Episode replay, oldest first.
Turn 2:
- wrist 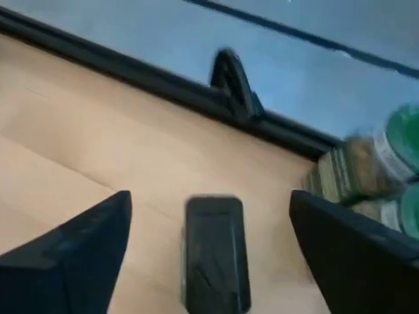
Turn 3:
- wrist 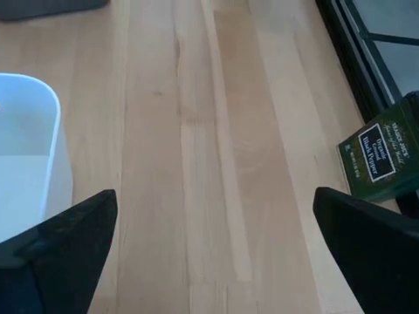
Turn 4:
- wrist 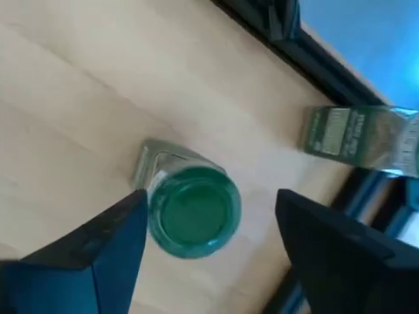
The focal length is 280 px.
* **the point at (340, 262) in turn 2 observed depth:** 0.083 m
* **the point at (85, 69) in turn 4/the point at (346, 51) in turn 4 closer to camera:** the point at (85, 69) in turn 4
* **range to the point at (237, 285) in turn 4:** 0.267 m
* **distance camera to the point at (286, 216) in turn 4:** 0.100 m
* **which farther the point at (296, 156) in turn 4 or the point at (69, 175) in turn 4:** the point at (296, 156) in turn 4
